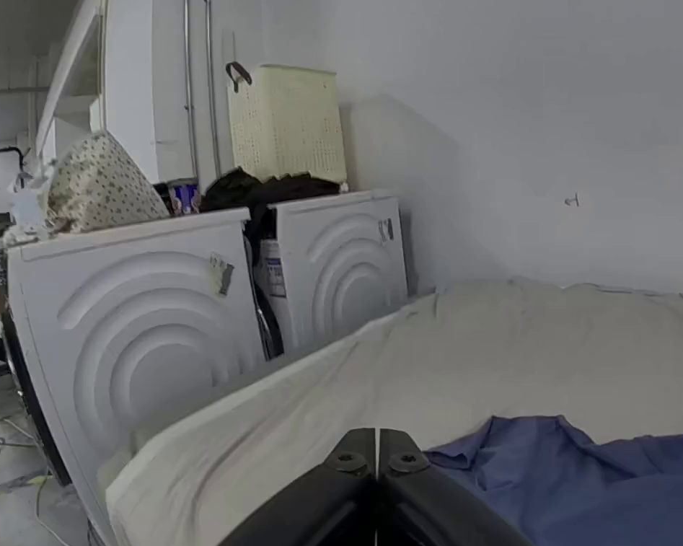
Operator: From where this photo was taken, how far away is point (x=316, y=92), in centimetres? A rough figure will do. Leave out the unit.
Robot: 146
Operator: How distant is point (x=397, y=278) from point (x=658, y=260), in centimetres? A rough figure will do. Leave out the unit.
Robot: 88
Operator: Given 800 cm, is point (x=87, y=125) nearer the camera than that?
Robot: yep
